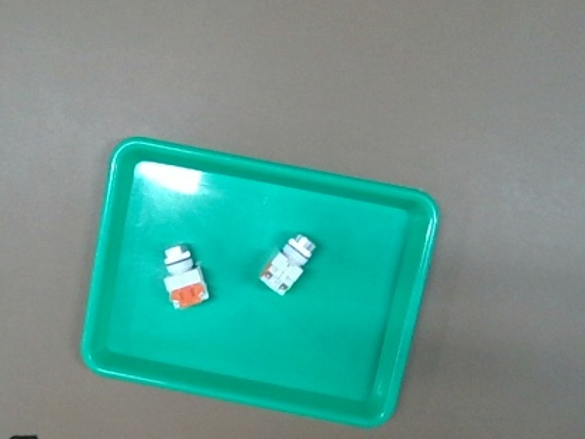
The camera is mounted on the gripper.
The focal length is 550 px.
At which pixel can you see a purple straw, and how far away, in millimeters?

Purple straw not visible

Point to the tray.

(245, 395)

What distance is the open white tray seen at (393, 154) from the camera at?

Not in the image

